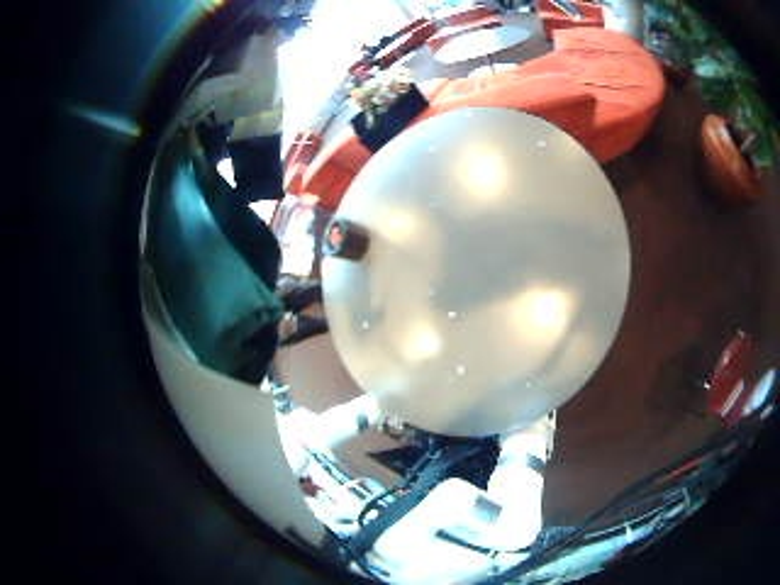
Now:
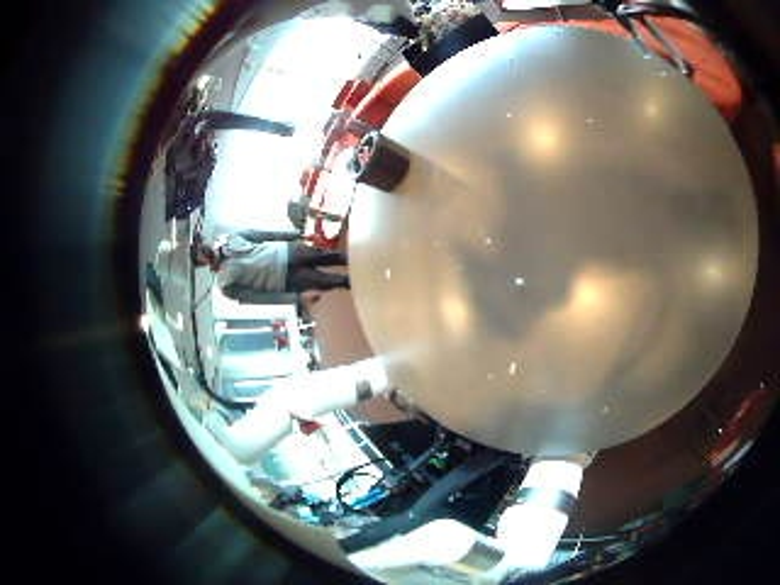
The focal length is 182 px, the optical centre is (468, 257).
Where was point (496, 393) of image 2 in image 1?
[458, 389]
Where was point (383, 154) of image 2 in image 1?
[350, 235]
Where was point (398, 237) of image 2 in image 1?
[369, 295]
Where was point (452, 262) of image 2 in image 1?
[410, 307]
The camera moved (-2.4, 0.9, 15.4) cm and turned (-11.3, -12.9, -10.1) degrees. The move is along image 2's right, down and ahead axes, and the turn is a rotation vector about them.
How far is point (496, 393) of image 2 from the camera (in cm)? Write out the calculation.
In image 1: (458, 389)
Lens distortion: too large to triangulate
Estimated depth ≈ 22.6 cm
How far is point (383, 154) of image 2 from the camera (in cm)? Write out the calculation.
In image 1: (350, 235)
Lens distortion: too large to triangulate
Estimated depth ≈ 31.3 cm
